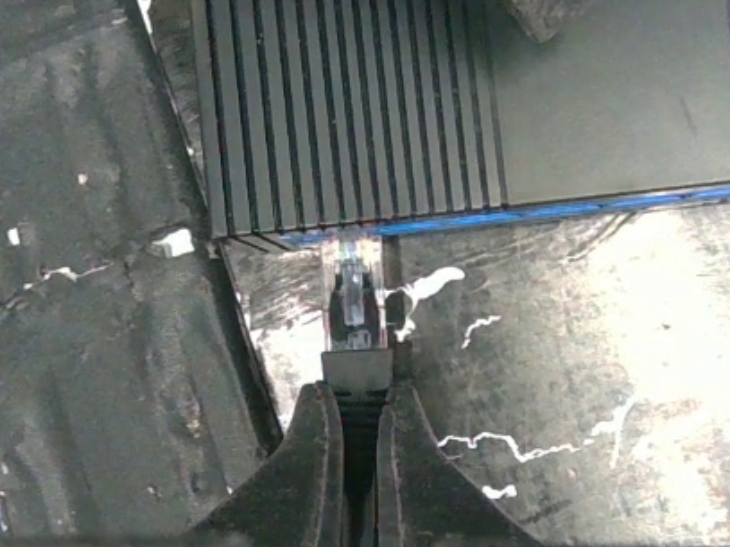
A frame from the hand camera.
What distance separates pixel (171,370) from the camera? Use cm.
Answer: 16.4 cm.
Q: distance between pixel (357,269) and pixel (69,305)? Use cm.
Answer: 6.5 cm.
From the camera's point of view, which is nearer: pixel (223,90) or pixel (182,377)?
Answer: Pixel (223,90).
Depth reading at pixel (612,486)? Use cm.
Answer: 14.9 cm.
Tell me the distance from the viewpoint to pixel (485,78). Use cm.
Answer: 13.0 cm.
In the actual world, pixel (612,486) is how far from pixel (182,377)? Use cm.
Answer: 9.0 cm.
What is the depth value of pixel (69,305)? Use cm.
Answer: 16.8 cm.
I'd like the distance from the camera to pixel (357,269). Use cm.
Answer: 15.0 cm.
